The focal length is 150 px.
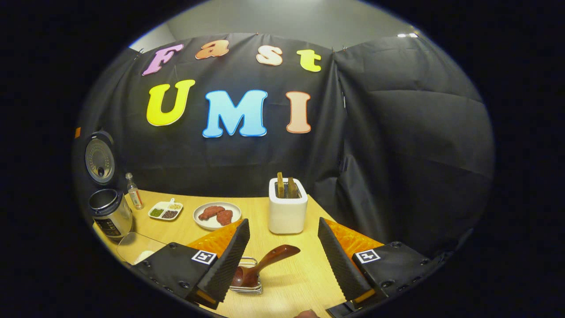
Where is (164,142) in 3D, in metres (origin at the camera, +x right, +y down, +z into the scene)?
(-0.694, -0.125, 0.603)

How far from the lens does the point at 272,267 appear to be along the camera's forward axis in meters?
0.269

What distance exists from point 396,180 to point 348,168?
0.334m

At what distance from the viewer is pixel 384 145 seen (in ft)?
2.014

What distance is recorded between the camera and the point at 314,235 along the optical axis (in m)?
0.414

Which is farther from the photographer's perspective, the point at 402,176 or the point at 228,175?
the point at 228,175

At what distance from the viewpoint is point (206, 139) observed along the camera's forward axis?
0.708m

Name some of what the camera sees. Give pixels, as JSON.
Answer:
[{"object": "clear container", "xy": [137, 249]}, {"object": "wooden spoon", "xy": [265, 264]}, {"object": "wire chopstick holder", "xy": [250, 290]}, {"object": "little bottle", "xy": [133, 191]}]

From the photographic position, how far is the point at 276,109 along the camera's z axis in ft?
2.701

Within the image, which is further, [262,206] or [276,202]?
[262,206]

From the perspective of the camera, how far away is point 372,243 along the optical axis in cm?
7.8

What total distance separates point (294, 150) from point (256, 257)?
72.6 centimetres

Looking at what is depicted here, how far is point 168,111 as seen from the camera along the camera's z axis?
57.2cm

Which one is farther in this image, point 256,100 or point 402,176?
point 256,100

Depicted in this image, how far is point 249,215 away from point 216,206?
0.157m

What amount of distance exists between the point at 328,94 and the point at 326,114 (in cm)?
18.9

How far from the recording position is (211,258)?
5.9cm

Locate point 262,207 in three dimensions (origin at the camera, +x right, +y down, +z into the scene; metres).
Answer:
(-0.095, 0.234, 0.609)
